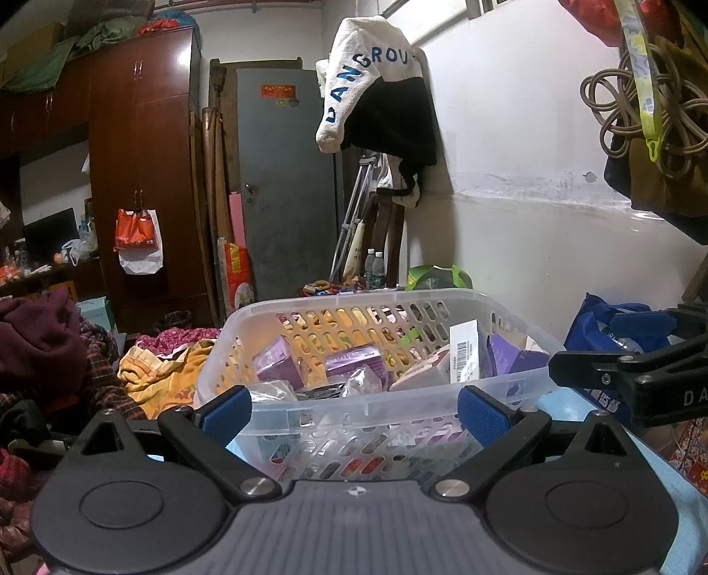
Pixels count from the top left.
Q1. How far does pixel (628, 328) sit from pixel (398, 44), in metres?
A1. 1.320

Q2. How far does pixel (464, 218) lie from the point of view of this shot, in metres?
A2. 1.137

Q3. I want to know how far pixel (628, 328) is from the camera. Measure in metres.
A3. 0.563

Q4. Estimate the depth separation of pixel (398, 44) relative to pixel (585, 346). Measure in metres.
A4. 0.438

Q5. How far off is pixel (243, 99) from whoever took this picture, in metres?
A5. 2.021

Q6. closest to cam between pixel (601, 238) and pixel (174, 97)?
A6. pixel (601, 238)

